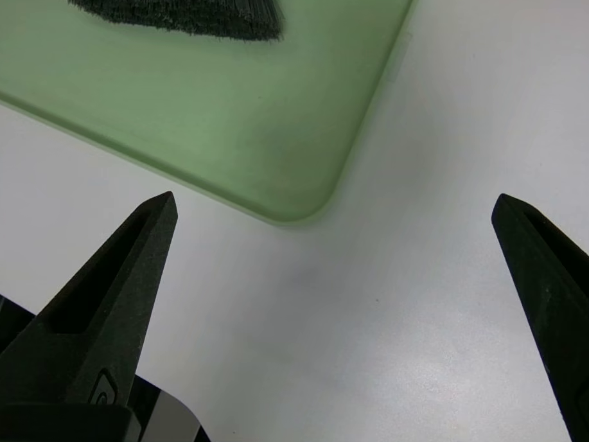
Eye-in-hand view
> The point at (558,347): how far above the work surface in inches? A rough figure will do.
7 inches
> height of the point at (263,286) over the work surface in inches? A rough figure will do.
0 inches
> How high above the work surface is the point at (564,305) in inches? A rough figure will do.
7 inches
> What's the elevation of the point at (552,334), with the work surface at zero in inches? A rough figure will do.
7 inches
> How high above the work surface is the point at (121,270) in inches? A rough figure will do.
8 inches
